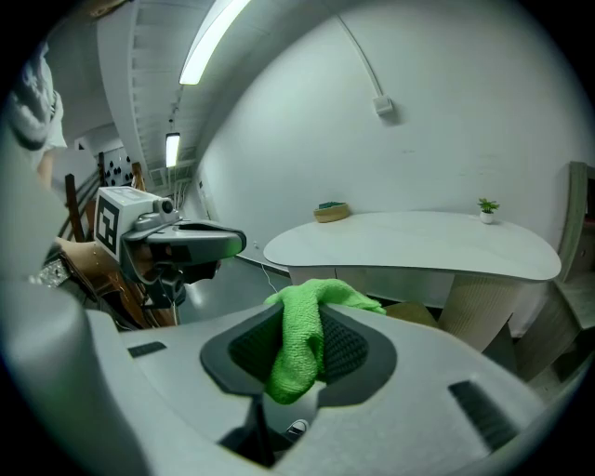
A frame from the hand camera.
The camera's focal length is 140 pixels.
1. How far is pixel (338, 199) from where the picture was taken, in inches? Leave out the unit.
36
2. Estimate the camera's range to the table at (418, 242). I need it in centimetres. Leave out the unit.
37
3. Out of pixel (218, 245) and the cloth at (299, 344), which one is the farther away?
pixel (218, 245)
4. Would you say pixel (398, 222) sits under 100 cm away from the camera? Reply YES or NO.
YES
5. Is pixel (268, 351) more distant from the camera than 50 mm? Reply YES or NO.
YES
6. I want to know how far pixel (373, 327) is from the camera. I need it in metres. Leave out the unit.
0.06
